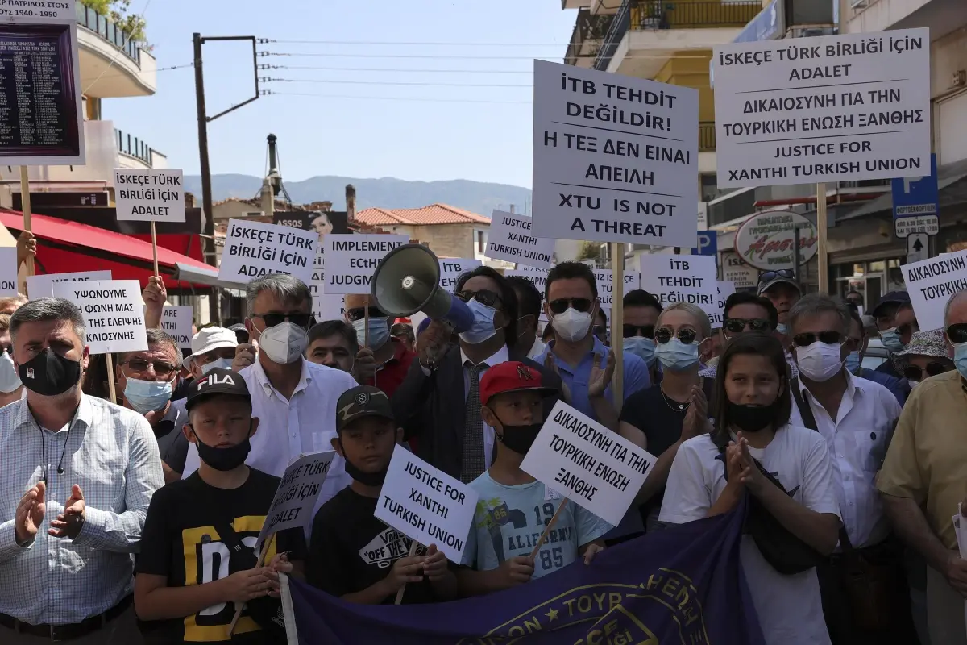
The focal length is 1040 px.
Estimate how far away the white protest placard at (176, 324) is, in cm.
836.7
